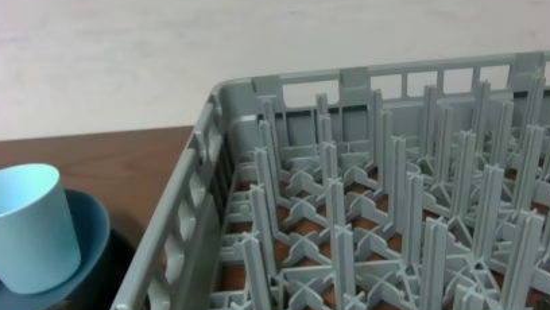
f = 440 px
<question>how much further back is pixel [283, 113] compared to pixel [81, 299]
[cm]</question>
<answer>18.6</answer>
<question>Need depth of pixel [167, 45] from the camera. [cm]</question>
<answer>58.6</answer>
<question>From the camera, how far is pixel [171, 23] (cm)?</question>
<answer>57.3</answer>
